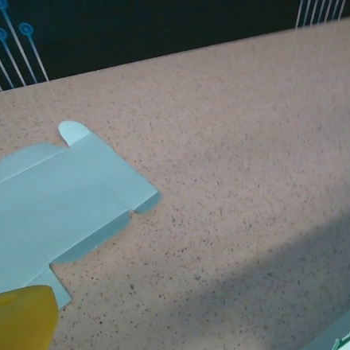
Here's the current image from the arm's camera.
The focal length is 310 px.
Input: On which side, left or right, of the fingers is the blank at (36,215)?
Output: Left
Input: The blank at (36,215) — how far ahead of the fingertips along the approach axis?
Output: About 227 millimeters
